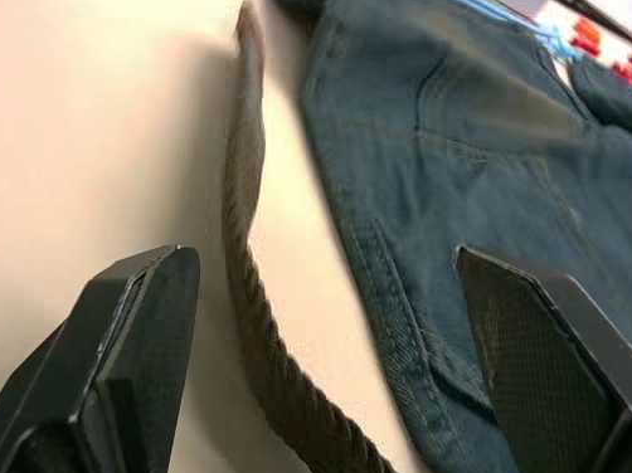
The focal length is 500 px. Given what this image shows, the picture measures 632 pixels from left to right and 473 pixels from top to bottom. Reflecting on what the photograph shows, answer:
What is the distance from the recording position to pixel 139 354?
2.46 inches

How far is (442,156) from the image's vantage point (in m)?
0.21

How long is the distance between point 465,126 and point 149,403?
20.9 cm

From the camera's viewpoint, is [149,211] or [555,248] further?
[555,248]

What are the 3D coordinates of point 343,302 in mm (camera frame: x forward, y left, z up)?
(155, -8, -21)

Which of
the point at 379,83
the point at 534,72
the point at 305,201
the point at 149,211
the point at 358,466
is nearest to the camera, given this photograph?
the point at 358,466

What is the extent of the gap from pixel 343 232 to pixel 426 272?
0.03 m

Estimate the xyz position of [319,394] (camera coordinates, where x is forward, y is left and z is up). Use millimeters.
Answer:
(91, 0, -29)

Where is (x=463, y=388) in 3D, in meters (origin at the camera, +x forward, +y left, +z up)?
(0.142, -0.042, -0.044)

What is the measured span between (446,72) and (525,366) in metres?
0.19

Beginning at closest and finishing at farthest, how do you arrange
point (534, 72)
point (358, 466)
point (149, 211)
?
1. point (358, 466)
2. point (149, 211)
3. point (534, 72)

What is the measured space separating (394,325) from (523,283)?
3.25 inches

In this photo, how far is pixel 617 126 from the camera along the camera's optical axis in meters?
0.36

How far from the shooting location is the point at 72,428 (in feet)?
0.17

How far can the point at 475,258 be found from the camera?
3.61 inches

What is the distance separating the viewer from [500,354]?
8.2 centimetres

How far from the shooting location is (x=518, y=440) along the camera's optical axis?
0.246 feet

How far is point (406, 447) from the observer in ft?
0.42

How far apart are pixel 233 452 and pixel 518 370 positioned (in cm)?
6.1

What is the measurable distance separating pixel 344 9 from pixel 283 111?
6.3 centimetres

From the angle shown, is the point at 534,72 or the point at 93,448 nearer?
the point at 93,448

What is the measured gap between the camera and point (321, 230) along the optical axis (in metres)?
0.17

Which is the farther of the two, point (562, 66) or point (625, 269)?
point (562, 66)
